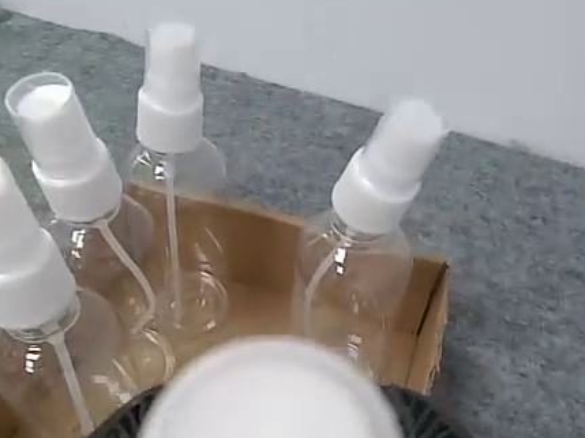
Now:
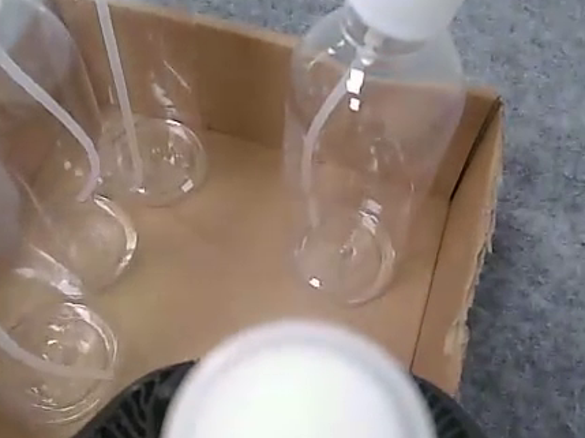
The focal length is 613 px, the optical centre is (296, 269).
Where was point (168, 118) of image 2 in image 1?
[202, 270]
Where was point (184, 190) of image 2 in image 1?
[208, 327]
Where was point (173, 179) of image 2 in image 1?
[202, 318]
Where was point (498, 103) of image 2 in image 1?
[445, 266]
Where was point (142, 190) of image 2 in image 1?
[178, 325]
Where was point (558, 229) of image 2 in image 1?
[501, 363]
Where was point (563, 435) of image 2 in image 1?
out of view
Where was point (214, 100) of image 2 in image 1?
[239, 258]
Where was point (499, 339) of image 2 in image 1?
out of view
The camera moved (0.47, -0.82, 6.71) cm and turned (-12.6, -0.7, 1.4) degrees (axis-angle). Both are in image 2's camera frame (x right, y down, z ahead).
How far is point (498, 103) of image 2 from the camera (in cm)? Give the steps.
Match in image 1: (445, 266)
Lens distortion: small
Corrected for the turn = (445, 266) rotated by (12.6, 0.7, -1.4) degrees = (455, 125)
Parallax in x = 455 - 498 = -43 px
Pixels from centre = 455 - 296 = 159 px
Depth = (focal length * move right - pixels from centre * move ahead) / parallax = (613 * 0.47 - 159 * 6.71) / (-43) = (288.11 - 1066.89) / (-43) = -778.78 / (-43) = 18.1 cm
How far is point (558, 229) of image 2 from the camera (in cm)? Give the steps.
Match in image 1: (501, 363)
Lens distortion: small
Corrected for the turn = (501, 363) rotated by (12.6, 0.7, -1.4) degrees = (508, 222)
Parallax in x = 508 - 558 = -50 px
Pixels from centre = 508 - 296 = 212 px
Depth = (focal length * move right - pixels from centre * move ahead) / parallax = (613 * 0.47 - 212 * 6.71) / (-50) = (288.11 - 1422.52) / (-50) = -1134.41 / (-50) = 22.7 cm
